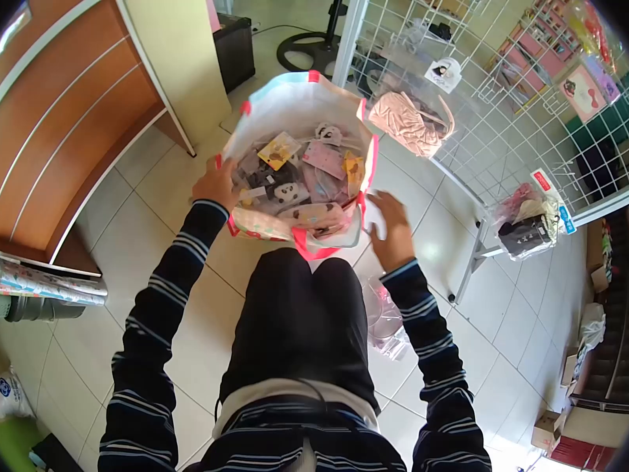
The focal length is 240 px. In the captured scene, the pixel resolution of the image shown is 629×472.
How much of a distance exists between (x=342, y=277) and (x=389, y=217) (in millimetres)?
255

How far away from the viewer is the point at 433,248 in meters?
0.813

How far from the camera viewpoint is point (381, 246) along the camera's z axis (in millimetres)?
356

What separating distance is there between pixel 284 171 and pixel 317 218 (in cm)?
15.1

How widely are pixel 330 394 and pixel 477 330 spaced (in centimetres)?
74.6

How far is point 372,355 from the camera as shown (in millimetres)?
683

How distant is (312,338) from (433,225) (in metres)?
0.643

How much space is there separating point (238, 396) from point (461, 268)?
2.801ft

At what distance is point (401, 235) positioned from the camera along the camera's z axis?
330 mm

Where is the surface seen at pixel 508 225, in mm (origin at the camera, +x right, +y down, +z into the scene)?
(473, -29, 446)

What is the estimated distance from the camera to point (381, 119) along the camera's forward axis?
525 mm

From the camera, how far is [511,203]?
0.467 metres

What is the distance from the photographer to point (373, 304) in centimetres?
69.7

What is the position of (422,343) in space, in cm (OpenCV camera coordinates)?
(17.8, 17.3, 33.9)

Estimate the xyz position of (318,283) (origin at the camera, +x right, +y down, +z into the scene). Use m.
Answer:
(0.010, 0.104, 0.522)

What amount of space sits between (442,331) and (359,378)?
0.189 meters

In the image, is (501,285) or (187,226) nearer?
(187,226)

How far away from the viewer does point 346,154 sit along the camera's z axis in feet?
2.182

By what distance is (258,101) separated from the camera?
1.583 ft
